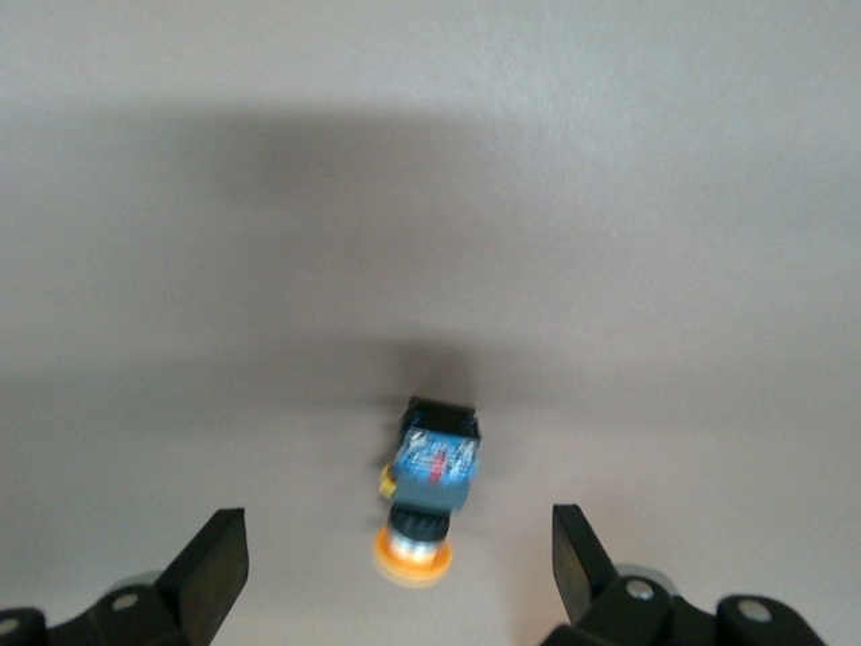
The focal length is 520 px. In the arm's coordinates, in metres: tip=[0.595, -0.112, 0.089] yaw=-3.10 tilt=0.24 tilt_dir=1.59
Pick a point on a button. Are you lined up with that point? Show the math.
Button: at (413, 560)
Where the gripper would land: (409, 390)
Error right in the picture ≈ 0.001 m
Error up in the picture ≈ -0.071 m
Picture right, in the arm's axes = (cos(yaw), sin(yaw)) = (cos(-3.10), sin(-3.10)) = (-0.999, -0.042)
Picture up, in the arm's axes = (-sin(yaw), cos(yaw)) = (0.042, -0.999)
Move = error right × picture right + error up × picture up = 0.001 × (-0.999, -0.042) + (-0.071) × (0.042, -0.999) = (-0.004, 0.071) m
New position = tip + move = (0.595, -0.112) + (-0.004, 0.071) = (0.591, -0.041) m
Length of the move = √((-0.004)² + 0.071²) = 0.071 m
Lined up (within 0.02 m)? 0.071 ≥ 0.02, so no
